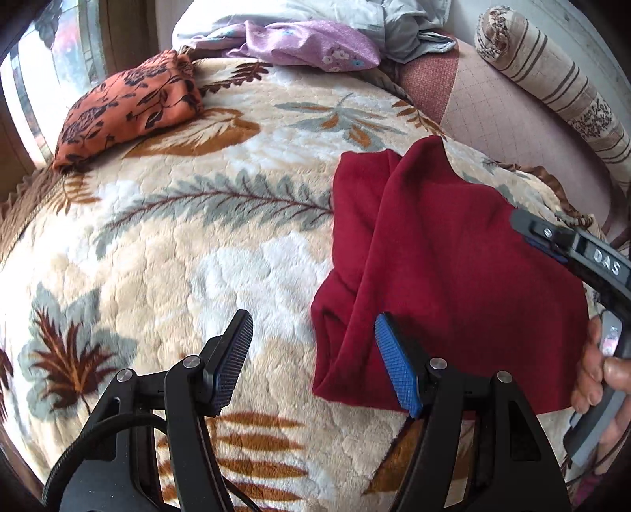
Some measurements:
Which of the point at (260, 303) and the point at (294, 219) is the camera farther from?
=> The point at (294, 219)
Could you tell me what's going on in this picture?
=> An open black gripper faces a dark red cloth lying on a leaf-patterned bed cover, with other folded fabrics behind it and a hand holding a second device at the right.
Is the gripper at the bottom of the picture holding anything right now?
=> No, its jaws are open and nothing is held between them.
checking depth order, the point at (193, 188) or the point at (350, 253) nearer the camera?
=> The point at (350, 253)
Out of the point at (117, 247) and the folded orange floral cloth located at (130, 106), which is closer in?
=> The point at (117, 247)
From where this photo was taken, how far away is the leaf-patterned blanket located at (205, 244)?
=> 171 millimeters
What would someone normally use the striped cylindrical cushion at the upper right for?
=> Resting or leaning against
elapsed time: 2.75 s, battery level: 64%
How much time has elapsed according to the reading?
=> 2.75 s
